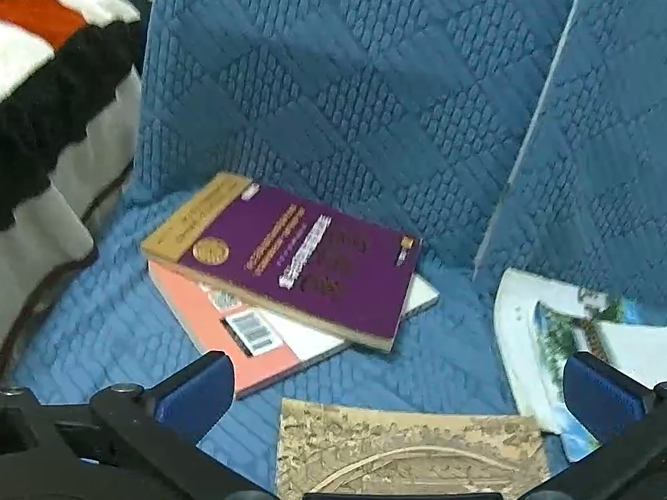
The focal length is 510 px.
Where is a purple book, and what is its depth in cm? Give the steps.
Pixel: (291, 255)
Opposite edges: (173, 214), (406, 296)
Size in the image = √((406 - 173)² + (296 - 214)²) = 247 px
Physical size ≈ 22.4 cm
Distance from the camera = focal length · physical size / size in the image = 510 · 22.4 / 247 = 46.3 cm
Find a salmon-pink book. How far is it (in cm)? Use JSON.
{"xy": [264, 345], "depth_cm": 36.6}
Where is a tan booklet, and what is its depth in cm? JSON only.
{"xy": [329, 447], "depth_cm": 31.5}
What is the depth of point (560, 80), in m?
0.417
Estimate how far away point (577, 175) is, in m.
0.455
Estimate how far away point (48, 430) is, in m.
0.069
